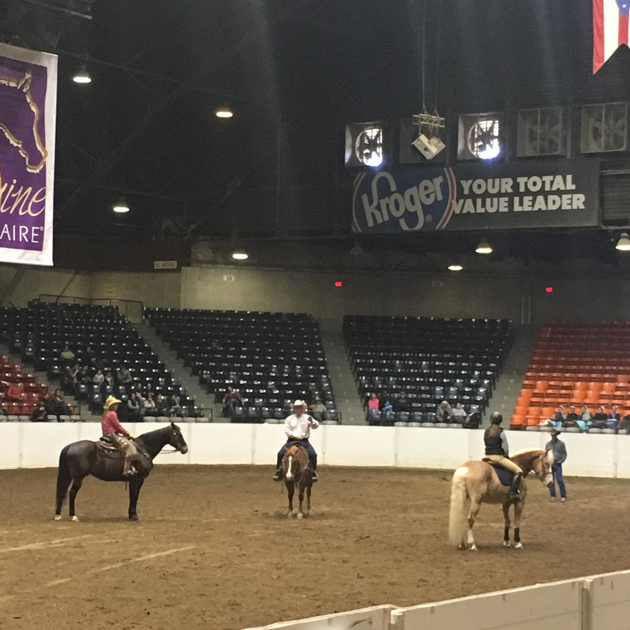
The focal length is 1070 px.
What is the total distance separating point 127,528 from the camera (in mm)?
14680

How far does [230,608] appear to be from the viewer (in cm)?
952

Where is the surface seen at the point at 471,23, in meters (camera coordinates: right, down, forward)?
(4.20, -7.80, 28.73)

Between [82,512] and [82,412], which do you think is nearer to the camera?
[82,512]

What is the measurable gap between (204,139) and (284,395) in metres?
8.50

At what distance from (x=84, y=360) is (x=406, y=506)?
1389cm

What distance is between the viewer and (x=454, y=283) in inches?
1476

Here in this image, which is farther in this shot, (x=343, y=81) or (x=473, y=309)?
(x=473, y=309)

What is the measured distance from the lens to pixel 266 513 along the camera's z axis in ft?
55.9

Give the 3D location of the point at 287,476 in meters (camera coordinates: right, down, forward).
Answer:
(-0.41, 2.44, 16.17)

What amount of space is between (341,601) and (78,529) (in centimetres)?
568

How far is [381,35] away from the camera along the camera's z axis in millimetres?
28828

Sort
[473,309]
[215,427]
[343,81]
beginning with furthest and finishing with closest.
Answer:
[473,309]
[343,81]
[215,427]

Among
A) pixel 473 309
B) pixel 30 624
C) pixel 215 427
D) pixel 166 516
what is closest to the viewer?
pixel 30 624

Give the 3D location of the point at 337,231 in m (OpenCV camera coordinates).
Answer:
(0.67, -2.45, 31.53)

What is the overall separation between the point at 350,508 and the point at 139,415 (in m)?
9.72

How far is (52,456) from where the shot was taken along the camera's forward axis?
23.7 m

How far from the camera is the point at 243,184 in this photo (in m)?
33.7

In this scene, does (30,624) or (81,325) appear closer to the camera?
(30,624)

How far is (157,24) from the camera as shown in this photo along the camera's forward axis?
84.8 feet

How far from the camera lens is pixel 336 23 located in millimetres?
27375

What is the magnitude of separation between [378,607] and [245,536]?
9.53m

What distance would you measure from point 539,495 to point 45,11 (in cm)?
1306
